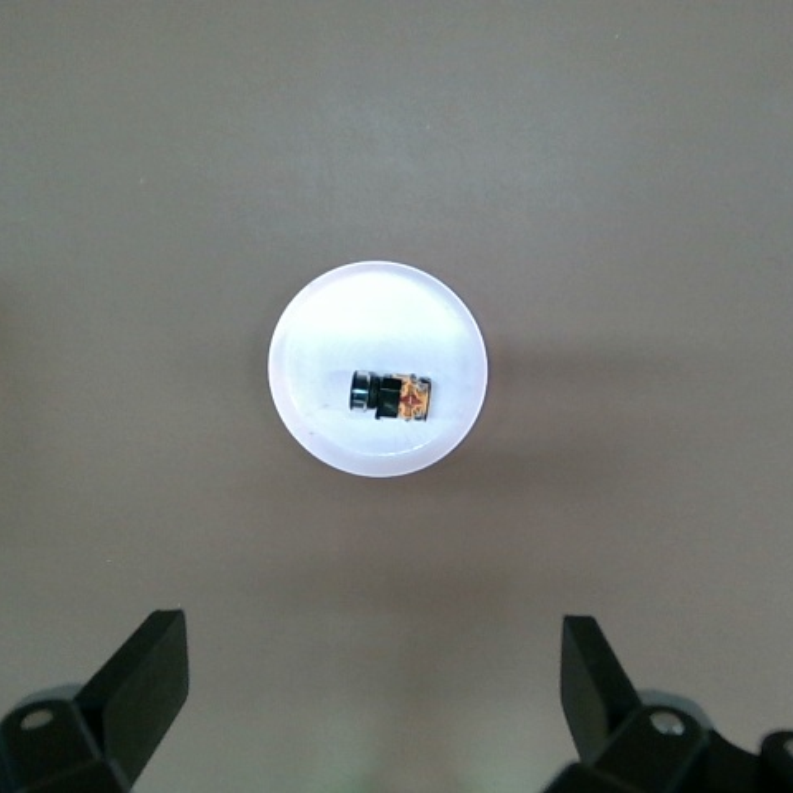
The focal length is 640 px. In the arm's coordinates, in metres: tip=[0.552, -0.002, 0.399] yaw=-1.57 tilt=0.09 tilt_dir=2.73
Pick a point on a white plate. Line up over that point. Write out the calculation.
White plate: at (382, 318)
Going straight down, the gripper lands at: (421, 380)
Error right in the image ≈ -0.032 m
Error up in the image ≈ 0.051 m
Image right, in the arm's axes = (cos(yaw), sin(yaw)) = (cos(-1.57), sin(-1.57)) = (0.001, -1.000)
Image up, in the arm's axes = (-sin(yaw), cos(yaw)) = (1.000, 0.001)
Move = error right × image right + error up × image up = -0.032 × (0.001, -1.000) + 0.051 × (1.000, 0.001) = (0.051, 0.032) m
Goal = tip + move = (0.552, -0.002) + (0.051, 0.032) = (0.603, 0.030) m
Length of the move = √(0.051² + 0.032²) = 0.060 m
Lined up to begin with (within 0.02 m)? 0.060 ≥ 0.02, so no
